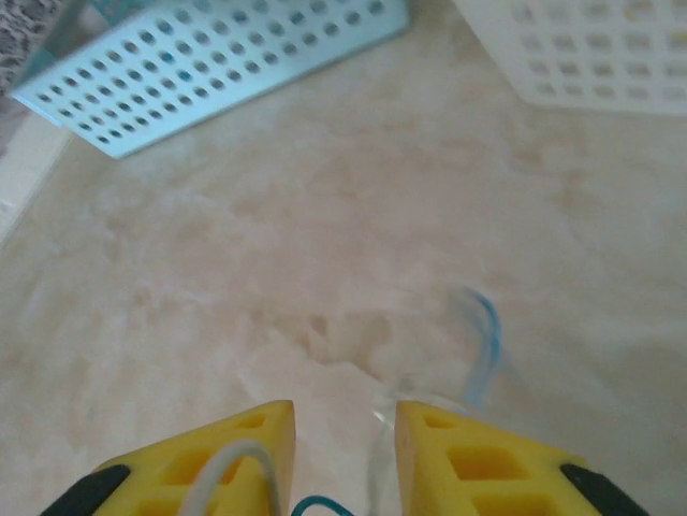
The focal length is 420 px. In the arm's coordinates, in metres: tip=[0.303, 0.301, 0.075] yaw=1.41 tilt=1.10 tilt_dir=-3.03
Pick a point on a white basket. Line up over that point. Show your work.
White basket: at (595, 54)
Going straight down, the gripper lands at: (433, 460)
Gap right in the image ≈ 0.082 m
Gap up in the image ≈ 0.107 m
Image right, in the arm's axes = (cos(yaw), sin(yaw)) = (cos(1.41), sin(1.41)) = (0.160, 0.987)
Image up, in the arm's axes = (-sin(yaw), cos(yaw)) = (-0.987, 0.160)
Move = gap right · image right + gap up · image up = 0.082 · (0.160, 0.987) + 0.107 · (-0.987, 0.160) = (-0.092, 0.098) m
New position = tip + move = (0.303, 0.301) + (-0.092, 0.098) = (0.211, 0.399) m
Length of the move = √((-0.092)² + 0.098²) = 0.134 m
Lined up before the move (within 0.02 m)? 0.134 ≥ 0.02, so no
